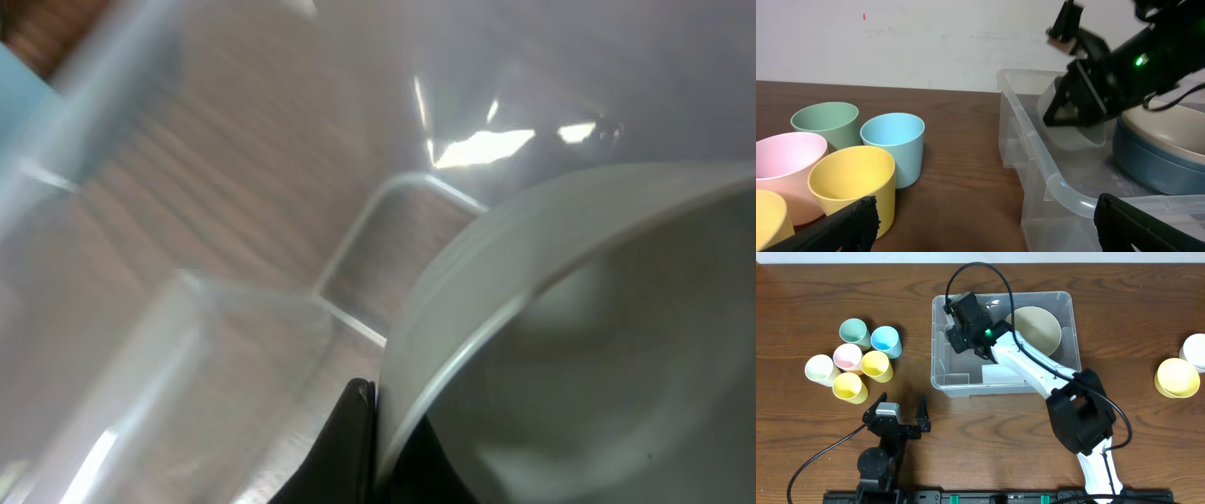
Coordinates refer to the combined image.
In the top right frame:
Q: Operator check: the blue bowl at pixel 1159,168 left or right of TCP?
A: right
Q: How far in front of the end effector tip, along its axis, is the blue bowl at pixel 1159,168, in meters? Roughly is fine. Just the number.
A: 0.18
